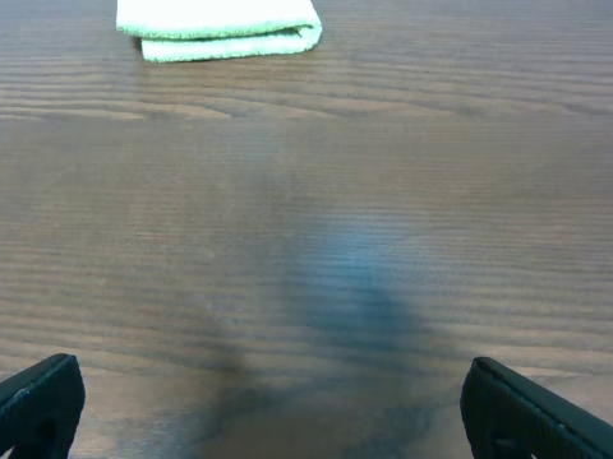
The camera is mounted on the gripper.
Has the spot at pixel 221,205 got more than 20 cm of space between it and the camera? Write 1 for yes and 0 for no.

1

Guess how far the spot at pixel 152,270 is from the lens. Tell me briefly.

Estimated at 21.8 cm.

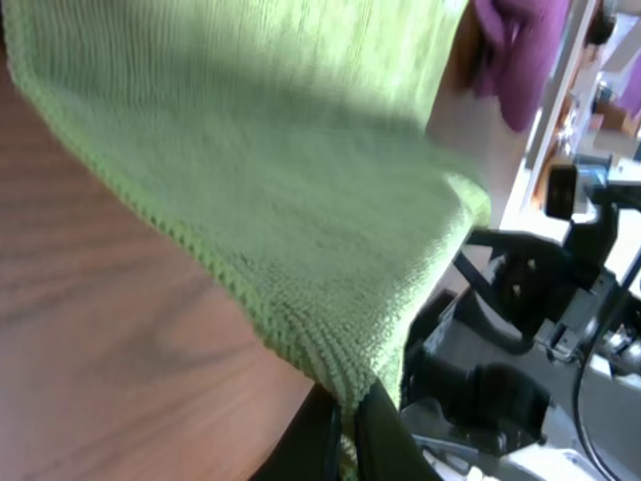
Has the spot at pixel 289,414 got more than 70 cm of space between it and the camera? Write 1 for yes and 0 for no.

0

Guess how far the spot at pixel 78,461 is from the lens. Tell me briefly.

Estimated at 17.6 cm.

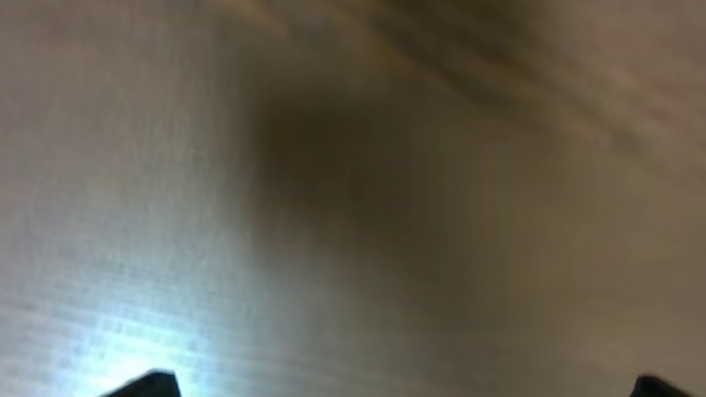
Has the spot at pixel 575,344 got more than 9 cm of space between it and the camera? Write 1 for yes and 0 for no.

1

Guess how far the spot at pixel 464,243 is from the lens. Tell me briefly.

Estimated at 21.8 cm.

